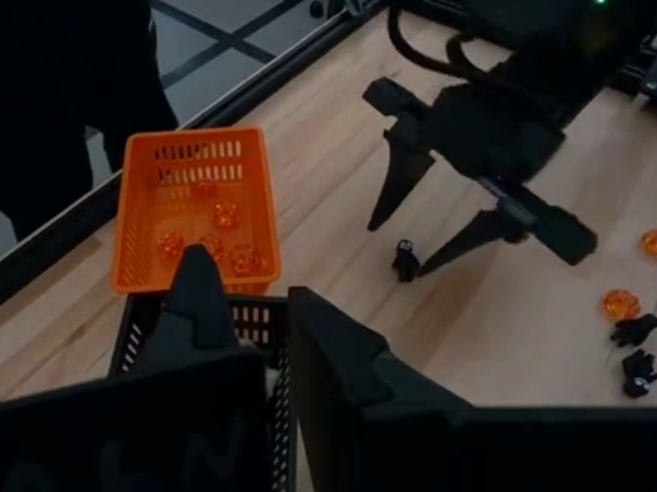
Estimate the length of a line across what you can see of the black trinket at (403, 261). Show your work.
Real span ≈ 3.2 cm
Edges: (397, 243), (411, 280)
Span in the image = √((411 − 397)² + (280 − 243)²) = 40 px
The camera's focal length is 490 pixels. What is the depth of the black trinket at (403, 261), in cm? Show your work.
Distance = focal length × real span / span in the image = 490 × 3.2 / 40 = 39.2 cm
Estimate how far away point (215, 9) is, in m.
2.323
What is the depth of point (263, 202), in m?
0.373
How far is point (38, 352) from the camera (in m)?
0.354
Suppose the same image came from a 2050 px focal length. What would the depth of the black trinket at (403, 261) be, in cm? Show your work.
Distance = focal length × real span / span in the image = 2050 × 3.2 / 40 = 164.0 cm
